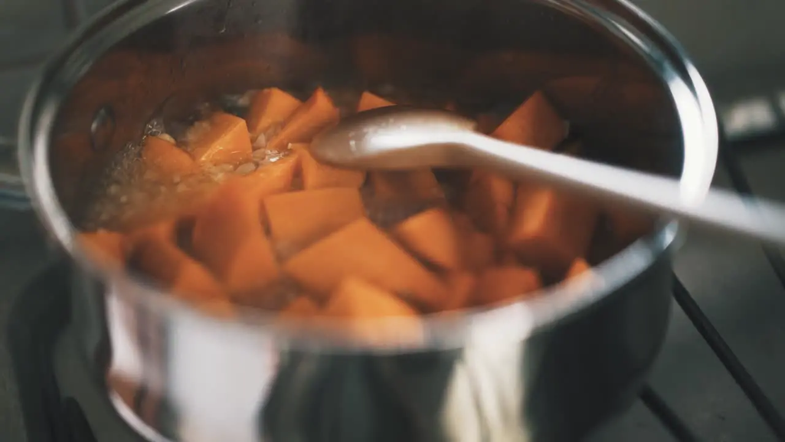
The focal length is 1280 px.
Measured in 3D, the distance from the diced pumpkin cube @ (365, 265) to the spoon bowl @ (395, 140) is 5.0 centimetres.
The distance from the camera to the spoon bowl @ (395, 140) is 42.2 centimetres.
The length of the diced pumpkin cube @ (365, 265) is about 4.7 centimetres.
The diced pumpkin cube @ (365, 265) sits 39.5 centimetres from the camera.
